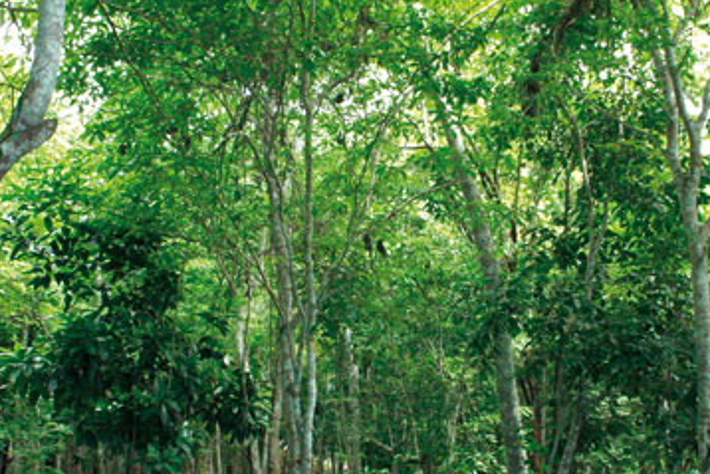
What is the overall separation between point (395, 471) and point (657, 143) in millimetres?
5506

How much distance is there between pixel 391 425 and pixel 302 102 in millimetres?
6082

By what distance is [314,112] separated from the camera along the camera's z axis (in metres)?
7.59

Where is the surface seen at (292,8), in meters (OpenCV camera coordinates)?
(-0.53, -1.97, 6.57)

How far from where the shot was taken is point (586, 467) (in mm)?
12082

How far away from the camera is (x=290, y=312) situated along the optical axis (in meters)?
7.53

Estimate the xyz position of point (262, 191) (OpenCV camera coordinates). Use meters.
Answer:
(-1.13, -0.56, 9.26)

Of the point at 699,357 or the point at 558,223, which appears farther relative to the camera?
the point at 558,223

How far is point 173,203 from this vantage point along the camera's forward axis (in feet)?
24.4

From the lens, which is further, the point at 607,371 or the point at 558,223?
the point at 558,223

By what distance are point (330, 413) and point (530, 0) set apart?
27.8 feet

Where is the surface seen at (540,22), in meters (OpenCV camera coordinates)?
(1.95, -2.23, 7.73)

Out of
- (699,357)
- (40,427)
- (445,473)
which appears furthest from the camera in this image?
(40,427)

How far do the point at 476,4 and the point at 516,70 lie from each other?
1598mm

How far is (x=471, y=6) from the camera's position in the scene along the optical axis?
9287 mm

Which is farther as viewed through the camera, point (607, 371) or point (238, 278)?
point (238, 278)

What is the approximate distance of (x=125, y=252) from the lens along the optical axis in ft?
22.7

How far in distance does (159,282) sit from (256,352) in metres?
11.1

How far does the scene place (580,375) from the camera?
6649 mm

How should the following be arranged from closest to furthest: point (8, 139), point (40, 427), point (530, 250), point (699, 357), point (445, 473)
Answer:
point (8, 139), point (699, 357), point (530, 250), point (445, 473), point (40, 427)

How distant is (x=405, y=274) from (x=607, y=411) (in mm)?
3010

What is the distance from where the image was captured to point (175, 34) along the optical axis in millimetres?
6463

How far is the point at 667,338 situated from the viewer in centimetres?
659
